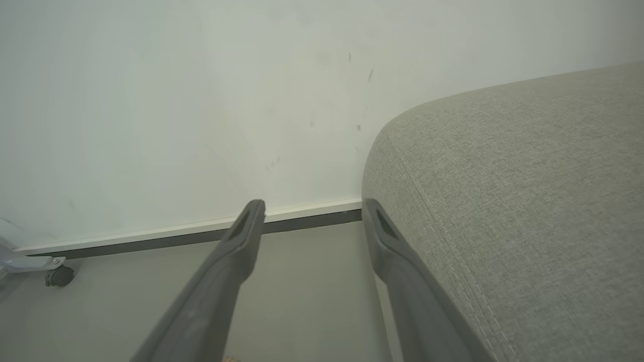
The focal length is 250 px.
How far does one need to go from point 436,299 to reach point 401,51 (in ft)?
1.424

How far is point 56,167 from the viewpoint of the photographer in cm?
54.0

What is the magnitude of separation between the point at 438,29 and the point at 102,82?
60.0cm

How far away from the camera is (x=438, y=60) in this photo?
0.409 m

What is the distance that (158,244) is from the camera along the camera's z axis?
0.682 metres

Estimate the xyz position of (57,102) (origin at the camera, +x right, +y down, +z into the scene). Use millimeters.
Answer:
(-520, -155, 455)

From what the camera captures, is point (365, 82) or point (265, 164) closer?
point (365, 82)

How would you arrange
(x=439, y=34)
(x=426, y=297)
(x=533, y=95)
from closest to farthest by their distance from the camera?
1. (x=426, y=297)
2. (x=533, y=95)
3. (x=439, y=34)

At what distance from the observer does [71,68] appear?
1.377 ft

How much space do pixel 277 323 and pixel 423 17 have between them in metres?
0.588

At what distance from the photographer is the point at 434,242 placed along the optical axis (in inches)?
6.70

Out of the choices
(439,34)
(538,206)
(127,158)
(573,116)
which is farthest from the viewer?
(127,158)

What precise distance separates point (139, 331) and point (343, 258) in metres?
0.461

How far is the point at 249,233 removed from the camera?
3.43 inches

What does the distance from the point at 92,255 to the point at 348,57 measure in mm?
906

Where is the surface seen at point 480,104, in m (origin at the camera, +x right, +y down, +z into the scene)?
(0.169, -0.080, 0.253)

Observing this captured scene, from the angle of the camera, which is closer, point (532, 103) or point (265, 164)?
point (532, 103)

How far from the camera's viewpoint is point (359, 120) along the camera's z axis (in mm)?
473

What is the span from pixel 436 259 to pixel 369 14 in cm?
37.9

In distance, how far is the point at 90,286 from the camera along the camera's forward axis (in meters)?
0.621

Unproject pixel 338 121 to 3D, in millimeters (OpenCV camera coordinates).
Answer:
(35, -114, 475)

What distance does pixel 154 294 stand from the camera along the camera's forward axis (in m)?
0.567

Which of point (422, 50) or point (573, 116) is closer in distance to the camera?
point (573, 116)
